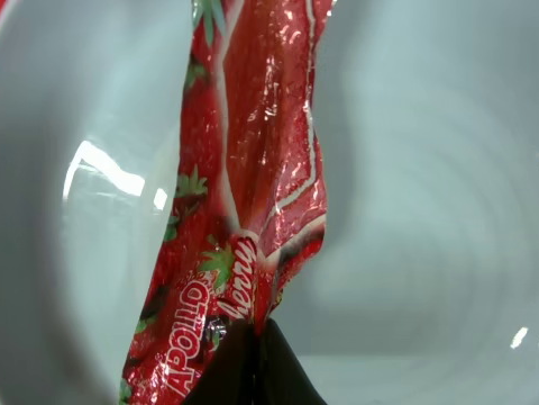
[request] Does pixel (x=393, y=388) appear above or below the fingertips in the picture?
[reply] Below
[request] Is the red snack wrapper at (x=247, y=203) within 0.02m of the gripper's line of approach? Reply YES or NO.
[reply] NO
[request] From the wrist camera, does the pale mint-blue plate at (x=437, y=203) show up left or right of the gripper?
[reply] Right
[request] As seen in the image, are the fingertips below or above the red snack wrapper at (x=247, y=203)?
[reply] Below
